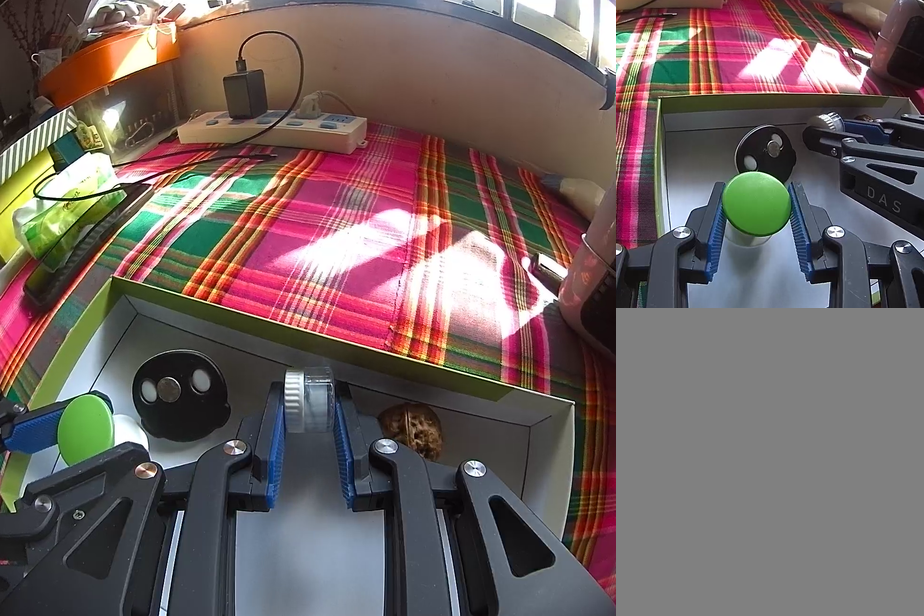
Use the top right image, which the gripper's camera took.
Input: Give your best guess for how wide the green-lid jar at x=757, y=203 is. Measure in centimetres.
Output: 3.2
Input: Range to the green-lid jar at x=757, y=203, in centimetres?
Output: 10.2
